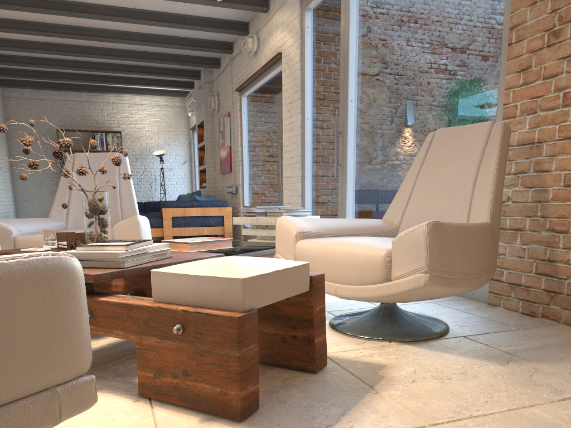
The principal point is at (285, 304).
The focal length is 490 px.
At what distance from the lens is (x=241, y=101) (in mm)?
7500

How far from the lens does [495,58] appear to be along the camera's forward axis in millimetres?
2792

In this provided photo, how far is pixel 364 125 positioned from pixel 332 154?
0.67 m

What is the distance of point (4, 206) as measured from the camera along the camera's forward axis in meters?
9.54

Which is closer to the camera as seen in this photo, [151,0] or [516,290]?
[516,290]

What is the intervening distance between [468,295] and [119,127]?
1027 centimetres

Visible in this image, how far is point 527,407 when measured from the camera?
4.80 ft

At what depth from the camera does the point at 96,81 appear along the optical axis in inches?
370

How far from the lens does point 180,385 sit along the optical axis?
146 cm

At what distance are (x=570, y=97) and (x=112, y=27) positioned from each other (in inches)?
260

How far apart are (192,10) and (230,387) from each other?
645cm

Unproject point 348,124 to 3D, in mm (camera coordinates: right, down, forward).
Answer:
(569, -1619, 4370)

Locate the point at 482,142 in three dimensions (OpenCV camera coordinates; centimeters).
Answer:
(96, -79, 238)

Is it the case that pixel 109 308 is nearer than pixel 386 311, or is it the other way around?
pixel 109 308

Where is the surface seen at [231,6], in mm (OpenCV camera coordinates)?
(-644, -3561, 5814)

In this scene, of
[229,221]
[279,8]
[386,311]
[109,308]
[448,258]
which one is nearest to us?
[109,308]

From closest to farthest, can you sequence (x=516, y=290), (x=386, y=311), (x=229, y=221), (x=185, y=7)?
(x=386, y=311)
(x=516, y=290)
(x=185, y=7)
(x=229, y=221)

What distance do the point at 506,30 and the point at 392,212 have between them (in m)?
1.14

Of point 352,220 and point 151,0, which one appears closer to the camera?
point 352,220

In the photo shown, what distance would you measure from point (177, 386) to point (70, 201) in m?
2.77

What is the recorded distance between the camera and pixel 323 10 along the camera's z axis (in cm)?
477

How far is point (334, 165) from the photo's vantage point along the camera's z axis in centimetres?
453

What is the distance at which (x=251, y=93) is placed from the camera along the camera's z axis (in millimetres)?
7195
